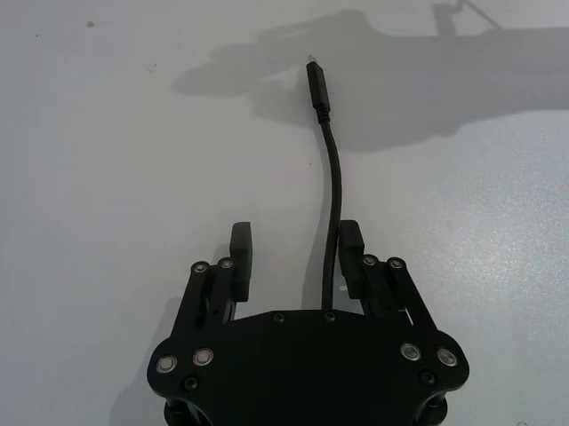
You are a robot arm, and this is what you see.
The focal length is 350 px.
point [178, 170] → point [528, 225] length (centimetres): 20
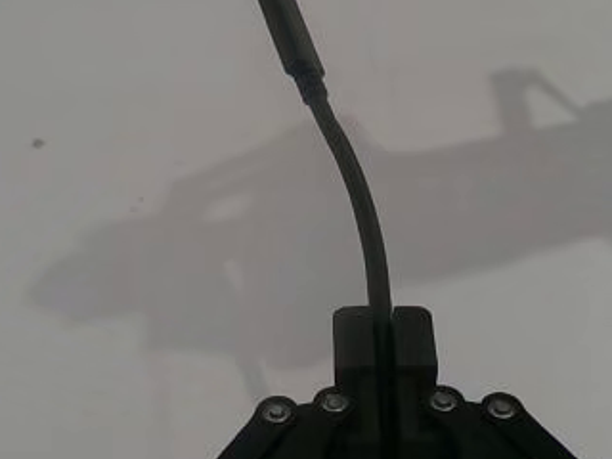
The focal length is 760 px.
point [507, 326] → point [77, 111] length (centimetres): 24
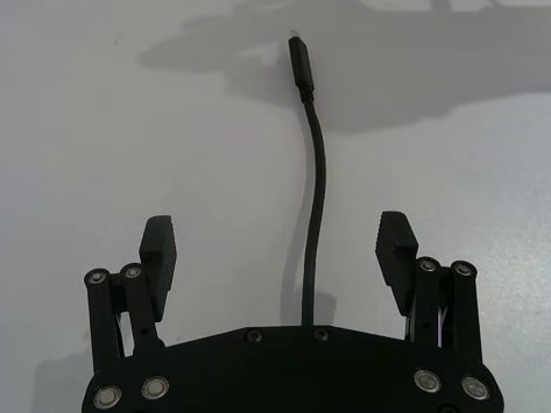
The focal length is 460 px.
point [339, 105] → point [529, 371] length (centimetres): 18
